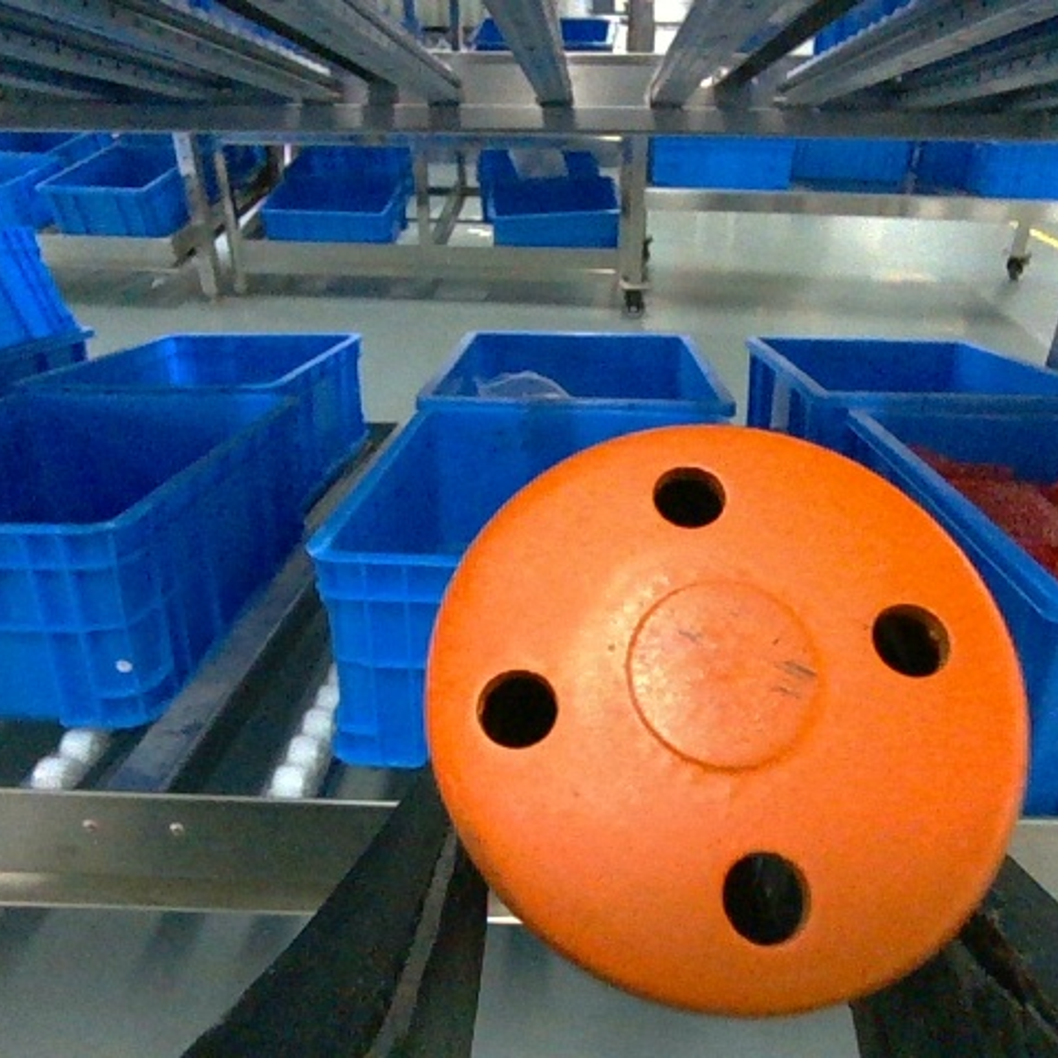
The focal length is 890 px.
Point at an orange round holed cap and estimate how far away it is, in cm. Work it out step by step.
Location: (726, 715)
Edge pixels: (428, 720), (1023, 720)
Span in pixels = 1023 − 428 = 595 px
Real span ≈ 4.5 cm
Depth = focal length × real span ÷ span in pixels = 890 × 4.5 ÷ 595 = 6.7 cm
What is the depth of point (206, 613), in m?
0.727
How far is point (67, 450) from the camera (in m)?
0.977
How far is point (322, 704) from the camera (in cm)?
69.4
